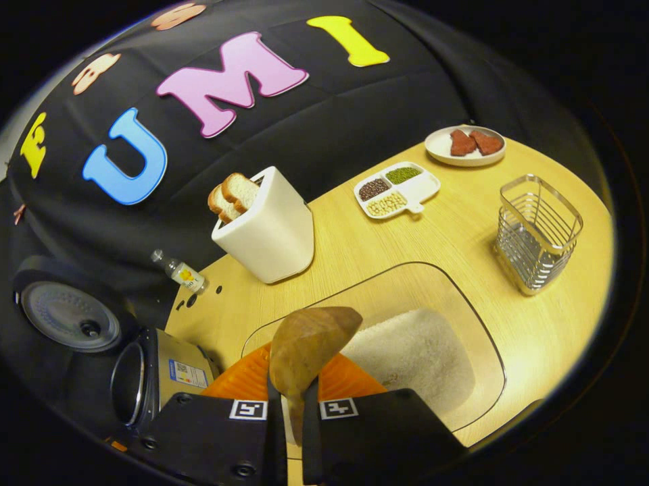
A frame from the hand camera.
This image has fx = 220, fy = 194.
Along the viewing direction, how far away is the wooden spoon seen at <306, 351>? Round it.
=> ~0.08 metres
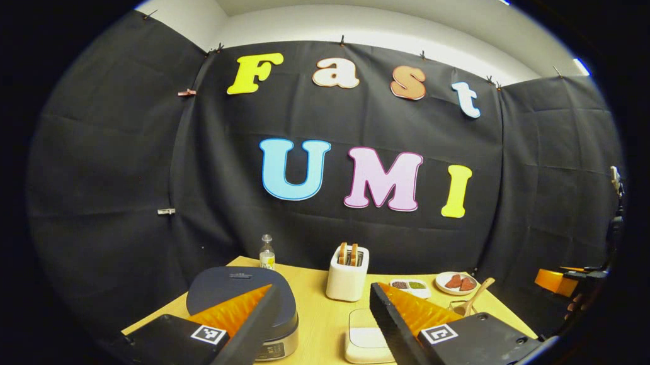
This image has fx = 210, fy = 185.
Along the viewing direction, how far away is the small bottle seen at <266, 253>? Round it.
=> ~0.71 metres
